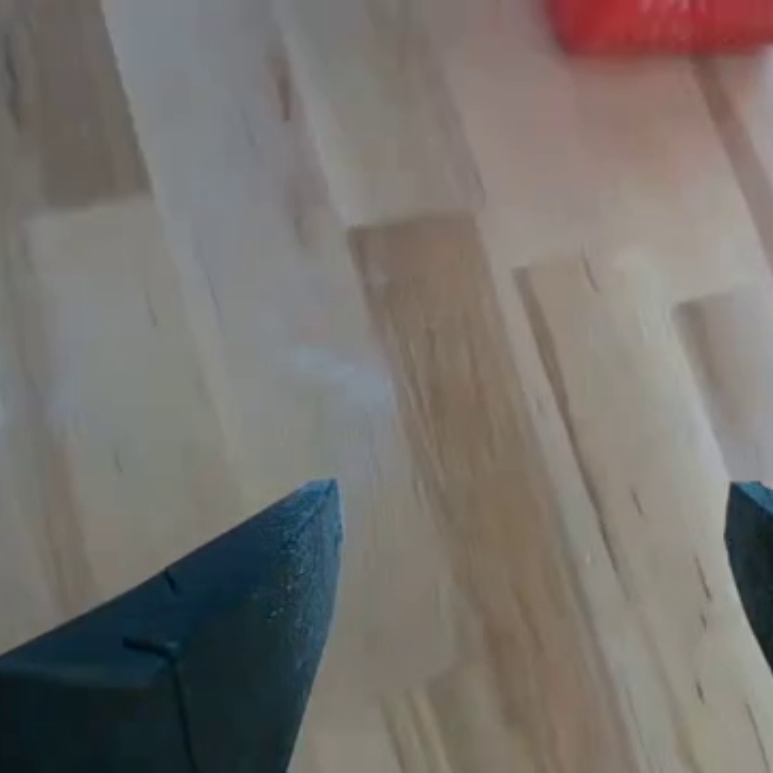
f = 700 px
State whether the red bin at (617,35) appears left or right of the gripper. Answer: Right.
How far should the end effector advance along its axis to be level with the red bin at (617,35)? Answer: Approx. 0.142 m.
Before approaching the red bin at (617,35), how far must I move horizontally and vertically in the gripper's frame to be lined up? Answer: Right: 0.033 m, up: 0.083 m.
